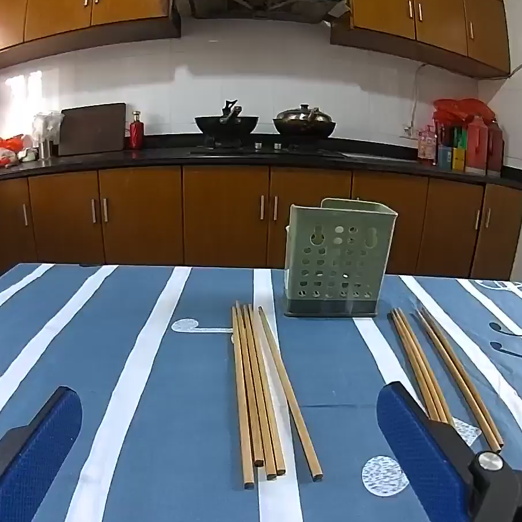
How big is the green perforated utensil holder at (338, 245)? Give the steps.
Real span ≈ 15.5 cm
Edge pixels: (337, 316), (343, 199)
Span in pixels = √((343 - 337)² + (316 - 199)²) = 117 px
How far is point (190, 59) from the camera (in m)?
1.754
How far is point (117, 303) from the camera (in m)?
0.478
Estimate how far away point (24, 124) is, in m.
1.851
